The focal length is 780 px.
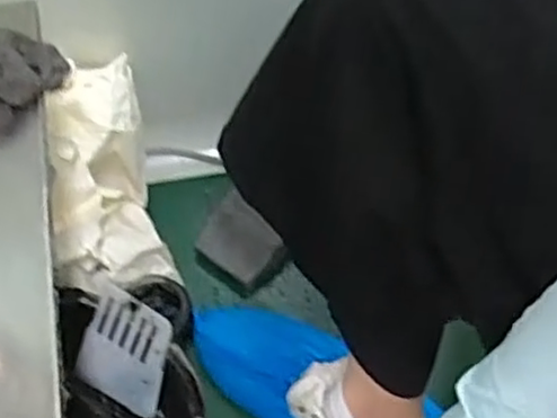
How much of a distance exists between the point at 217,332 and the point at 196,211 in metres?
0.144

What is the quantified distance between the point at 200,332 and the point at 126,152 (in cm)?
17.9

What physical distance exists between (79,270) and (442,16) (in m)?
0.419

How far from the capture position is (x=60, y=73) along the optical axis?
0.501 m

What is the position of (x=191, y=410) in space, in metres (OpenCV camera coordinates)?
(-0.074, 0.170, 0.648)

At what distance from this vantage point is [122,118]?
694 mm

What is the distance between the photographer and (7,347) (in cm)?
62.5

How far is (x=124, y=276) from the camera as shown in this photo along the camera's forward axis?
0.716 meters

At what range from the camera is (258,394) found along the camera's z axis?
0.668 m

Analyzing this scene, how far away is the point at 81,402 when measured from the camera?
70.5 cm

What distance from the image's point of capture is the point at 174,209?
794 mm

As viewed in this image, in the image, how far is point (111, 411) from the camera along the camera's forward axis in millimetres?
694

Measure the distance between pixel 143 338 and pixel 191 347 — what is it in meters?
0.053

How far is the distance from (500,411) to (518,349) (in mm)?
36

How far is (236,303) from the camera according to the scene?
2.504ft

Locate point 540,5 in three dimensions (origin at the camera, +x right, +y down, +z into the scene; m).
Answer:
(0.134, -0.104, 0.409)

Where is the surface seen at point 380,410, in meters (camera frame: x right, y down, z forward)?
(0.081, 0.161, 0.611)

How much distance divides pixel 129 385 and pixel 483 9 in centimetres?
44.9
